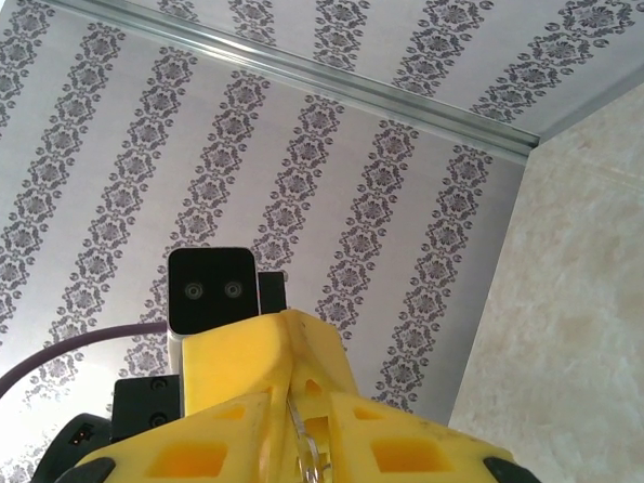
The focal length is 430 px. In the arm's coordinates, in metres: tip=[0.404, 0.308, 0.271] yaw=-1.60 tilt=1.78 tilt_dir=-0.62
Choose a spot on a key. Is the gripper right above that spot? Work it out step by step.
Key: at (305, 451)
Spot straight below the gripper: right of the image
Offset right in the image ≈ -0.013 m
Offset up in the image ≈ 0.022 m
Image right, in the arm's axes = (cos(yaw), sin(yaw)) = (cos(-1.60), sin(-1.60)) = (-0.029, -1.000)
Image up, in the arm's axes = (-sin(yaw), cos(yaw)) = (1.000, -0.029)
Move = offset right * image right + offset up * image up = -0.013 * (-0.029, -1.000) + 0.022 * (1.000, -0.029) = (0.022, 0.012) m
New position = tip + move = (0.404, 0.308) + (0.022, 0.012) = (0.426, 0.320) m
Length of the move = sqrt(0.022^2 + 0.012^2) = 0.025 m
Lined up (within 0.02 m)? 0.025 >= 0.02, so no
